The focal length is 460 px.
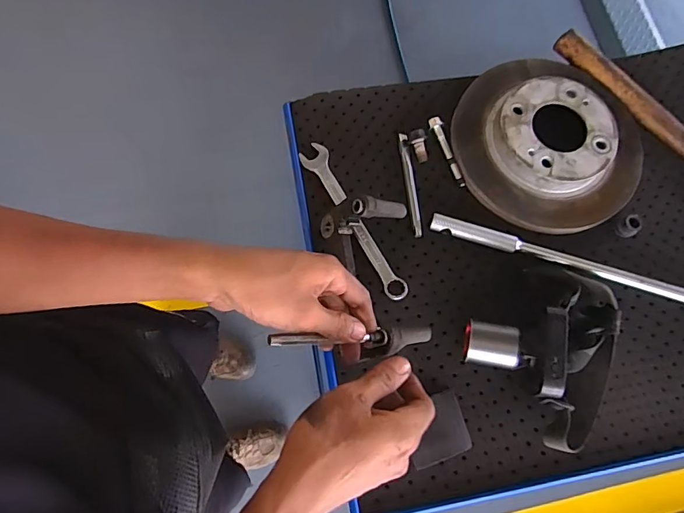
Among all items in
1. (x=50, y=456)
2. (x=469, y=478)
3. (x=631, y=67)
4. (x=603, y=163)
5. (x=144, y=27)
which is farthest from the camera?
(x=144, y=27)

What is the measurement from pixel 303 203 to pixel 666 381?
0.44 metres

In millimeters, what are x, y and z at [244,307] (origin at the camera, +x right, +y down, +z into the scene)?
(-73, 38, 348)

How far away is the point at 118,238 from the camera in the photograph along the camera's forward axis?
33.3 cm

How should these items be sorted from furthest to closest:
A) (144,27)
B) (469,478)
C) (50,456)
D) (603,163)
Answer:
(144,27) → (603,163) → (469,478) → (50,456)

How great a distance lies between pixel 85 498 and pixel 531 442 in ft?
1.32

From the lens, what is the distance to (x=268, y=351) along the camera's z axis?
1.46 meters

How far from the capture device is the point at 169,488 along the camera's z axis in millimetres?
405

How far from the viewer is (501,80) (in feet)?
1.88

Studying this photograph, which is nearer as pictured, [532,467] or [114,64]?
[532,467]

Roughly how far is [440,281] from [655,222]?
10.94 inches

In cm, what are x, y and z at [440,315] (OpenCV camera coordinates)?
(10.7, 6.4, 49.9)

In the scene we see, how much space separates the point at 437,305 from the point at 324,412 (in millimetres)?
215

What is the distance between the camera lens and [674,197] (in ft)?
1.84

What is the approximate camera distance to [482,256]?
0.51 metres

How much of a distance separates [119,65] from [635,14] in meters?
2.32

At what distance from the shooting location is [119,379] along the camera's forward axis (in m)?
0.44

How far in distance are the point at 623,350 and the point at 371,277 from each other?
28.4 centimetres

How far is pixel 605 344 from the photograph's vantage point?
0.48m

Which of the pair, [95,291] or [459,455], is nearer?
[95,291]

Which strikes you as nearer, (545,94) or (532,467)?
(532,467)

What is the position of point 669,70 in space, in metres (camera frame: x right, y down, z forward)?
(0.434, -0.246, 0.611)

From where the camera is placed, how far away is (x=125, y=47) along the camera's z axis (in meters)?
2.11
